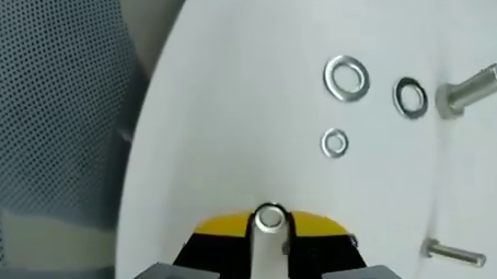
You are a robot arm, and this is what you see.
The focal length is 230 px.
Work out how far the big washer at 345,77 is from the camera's viewpoint. No need to be exact. Answer: About 16 cm.
Looking at the picture, what's the actual width of the small washer at 335,143? No need to be exact. Answer: About 2 cm.
How far away does the small washer at 335,143 sit from the point where this was shot? No need to be exact. Answer: About 15 cm.
